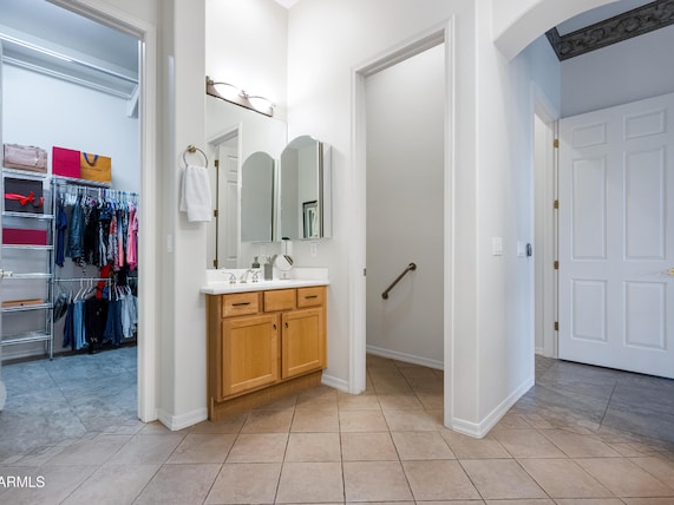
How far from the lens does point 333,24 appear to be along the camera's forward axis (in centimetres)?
283

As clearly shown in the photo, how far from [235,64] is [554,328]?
3785 mm

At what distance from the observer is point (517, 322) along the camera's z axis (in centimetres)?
256

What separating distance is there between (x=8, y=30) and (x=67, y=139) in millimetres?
1022

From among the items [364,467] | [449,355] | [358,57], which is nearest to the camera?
[364,467]

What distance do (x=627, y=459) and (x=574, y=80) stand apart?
3.36m

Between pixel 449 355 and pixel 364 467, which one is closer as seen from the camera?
pixel 364 467

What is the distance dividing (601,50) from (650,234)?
1.80m

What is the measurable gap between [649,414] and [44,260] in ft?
17.4

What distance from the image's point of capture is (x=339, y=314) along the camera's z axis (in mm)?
2791

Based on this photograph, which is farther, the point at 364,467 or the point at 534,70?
the point at 534,70

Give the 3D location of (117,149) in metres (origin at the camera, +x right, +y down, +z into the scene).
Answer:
(-2.57, -1.21, 4.25)

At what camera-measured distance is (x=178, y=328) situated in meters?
2.14

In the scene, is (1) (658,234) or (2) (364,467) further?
(1) (658,234)

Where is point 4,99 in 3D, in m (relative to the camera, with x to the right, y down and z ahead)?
(-3.29, -1.51, 3.58)

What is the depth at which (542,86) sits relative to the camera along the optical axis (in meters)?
3.12

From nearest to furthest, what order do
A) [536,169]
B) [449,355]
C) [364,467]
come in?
[364,467] < [449,355] < [536,169]

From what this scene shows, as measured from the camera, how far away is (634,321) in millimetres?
3138

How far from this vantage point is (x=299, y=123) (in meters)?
3.08

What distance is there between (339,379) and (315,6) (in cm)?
301

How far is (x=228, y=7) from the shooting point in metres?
2.78

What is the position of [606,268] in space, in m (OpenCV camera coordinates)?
(2.44, 0.15, 3.28)

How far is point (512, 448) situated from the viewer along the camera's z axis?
6.24 ft
